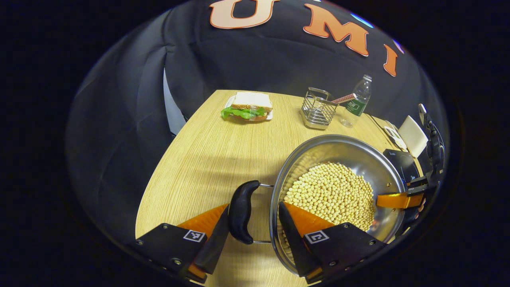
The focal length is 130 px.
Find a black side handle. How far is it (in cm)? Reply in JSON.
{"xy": [240, 229], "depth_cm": 9.8}
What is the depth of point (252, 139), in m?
0.27
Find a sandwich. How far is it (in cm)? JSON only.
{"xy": [250, 108], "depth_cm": 29.0}
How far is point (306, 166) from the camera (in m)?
0.19
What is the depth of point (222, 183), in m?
0.19
